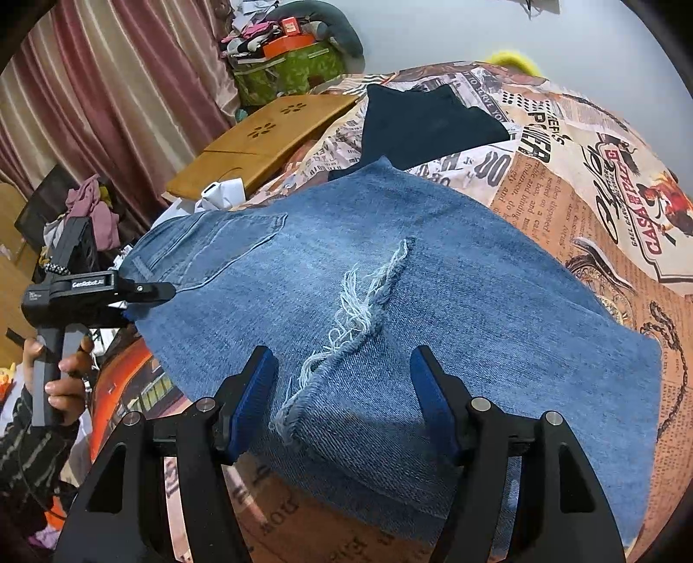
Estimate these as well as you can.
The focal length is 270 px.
1. Locate the ragged tear and estimate the distance from the camera (inches).
(x=360, y=312), 5.2 inches
2. Which sits closer to the camera, pixel (x=435, y=416) or pixel (x=131, y=222), in this frame?
Pixel (x=435, y=416).
3. i need the depth for the dark garment at pixel (x=425, y=126)
14.7 inches.
